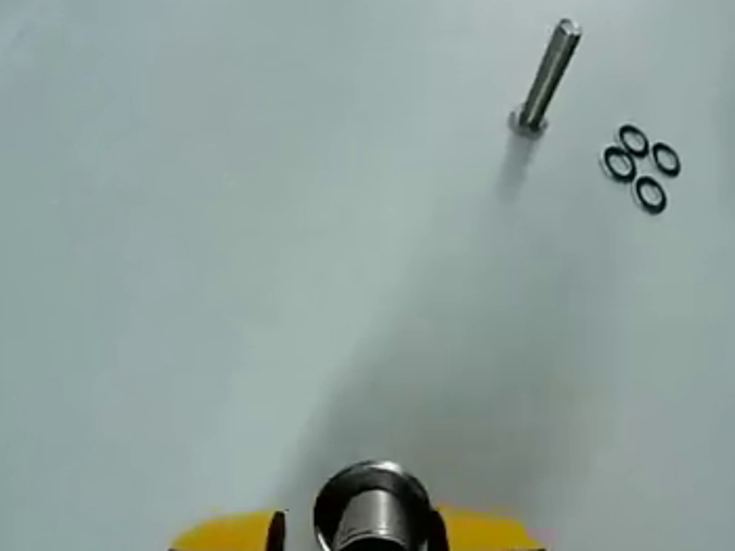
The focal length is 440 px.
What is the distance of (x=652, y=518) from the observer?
13.3 cm

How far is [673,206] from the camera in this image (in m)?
0.175

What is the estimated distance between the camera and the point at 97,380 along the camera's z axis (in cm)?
15.6

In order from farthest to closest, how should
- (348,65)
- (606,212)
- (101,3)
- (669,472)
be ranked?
(101,3), (348,65), (606,212), (669,472)

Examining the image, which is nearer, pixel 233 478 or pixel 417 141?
pixel 233 478

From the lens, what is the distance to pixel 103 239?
0.175 metres

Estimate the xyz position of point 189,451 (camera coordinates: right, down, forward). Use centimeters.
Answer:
(-6.7, 6.5, 14.7)

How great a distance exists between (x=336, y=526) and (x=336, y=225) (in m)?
0.110

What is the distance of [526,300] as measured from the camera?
6.40 inches

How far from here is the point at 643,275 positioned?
0.541ft

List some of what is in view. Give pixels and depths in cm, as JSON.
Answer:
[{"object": "short threaded metal cylinder", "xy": [371, 535], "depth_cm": 7.8}, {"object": "white table", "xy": [176, 227], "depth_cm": 17.5}, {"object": "tall threaded stud", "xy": [547, 76], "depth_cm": 15.1}]

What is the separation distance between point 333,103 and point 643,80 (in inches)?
6.94

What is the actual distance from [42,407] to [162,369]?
0.221ft

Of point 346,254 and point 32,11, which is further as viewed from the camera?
point 32,11

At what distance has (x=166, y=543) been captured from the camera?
5.36 inches

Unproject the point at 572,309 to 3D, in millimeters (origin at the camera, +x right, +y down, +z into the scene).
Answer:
(81, 12, 161)

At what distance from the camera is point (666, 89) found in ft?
0.655

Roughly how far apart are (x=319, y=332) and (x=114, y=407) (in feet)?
0.298
